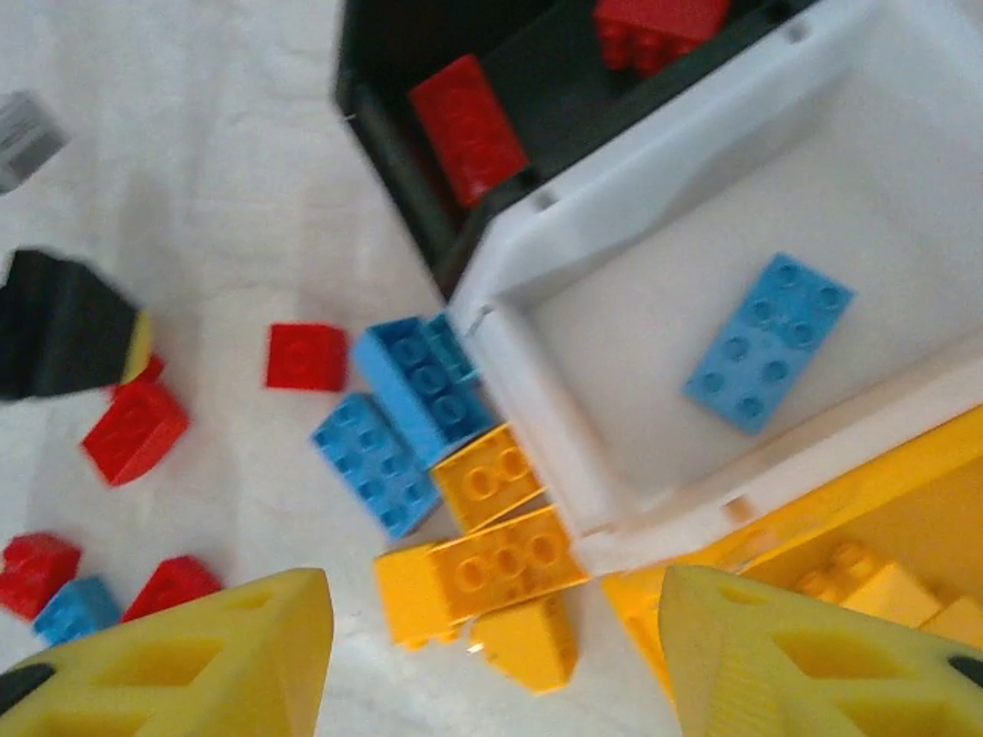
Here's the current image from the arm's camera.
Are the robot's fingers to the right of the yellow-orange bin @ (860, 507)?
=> Nope
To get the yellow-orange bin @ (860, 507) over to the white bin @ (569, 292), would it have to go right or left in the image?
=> Left
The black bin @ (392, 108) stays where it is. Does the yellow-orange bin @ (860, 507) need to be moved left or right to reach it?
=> Left
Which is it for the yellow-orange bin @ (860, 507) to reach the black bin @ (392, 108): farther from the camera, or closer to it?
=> Farther
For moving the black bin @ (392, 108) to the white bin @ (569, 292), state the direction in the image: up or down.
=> Down
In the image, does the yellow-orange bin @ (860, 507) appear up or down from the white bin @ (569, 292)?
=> Down
